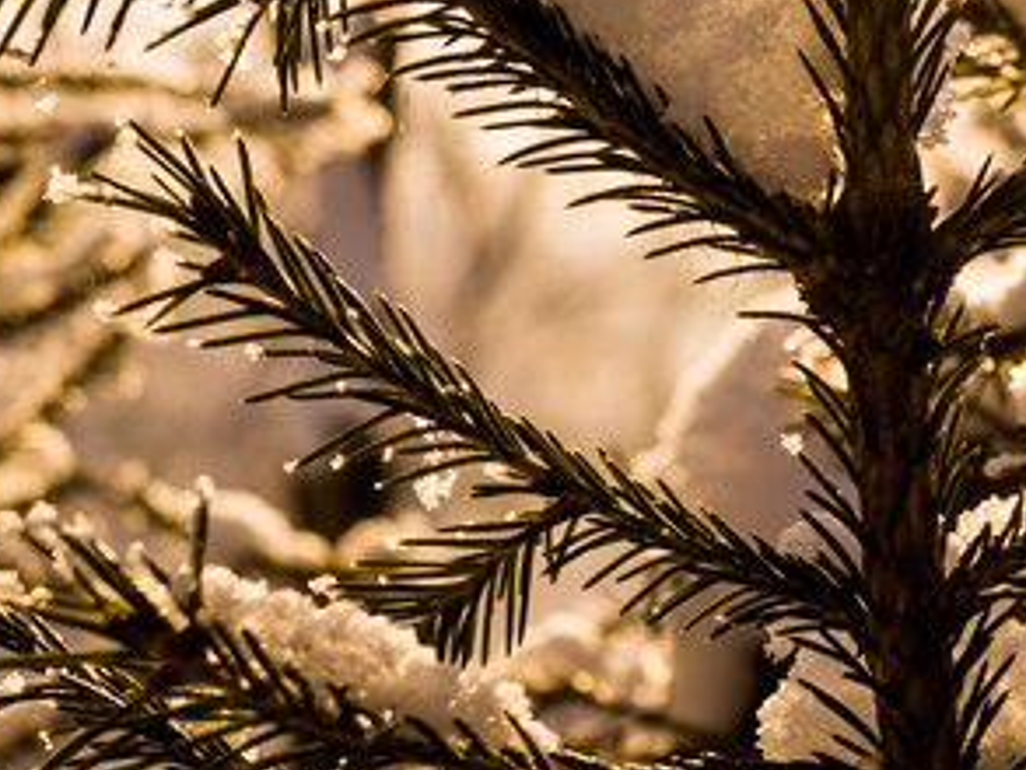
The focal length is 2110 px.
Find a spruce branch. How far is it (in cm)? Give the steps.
Location: (449, 442)
Edges: (106, 183), (807, 624)
Apparent span = √((807 - 106)² + (624 - 183)²) = 828 px
Physical span ≈ 12.9 cm
Depth = focal length × physical span / apparent span = 2110 × 12.9 / 828 = 32.9 cm
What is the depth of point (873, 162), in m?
0.326
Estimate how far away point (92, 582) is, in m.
0.275
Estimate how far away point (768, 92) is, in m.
0.332
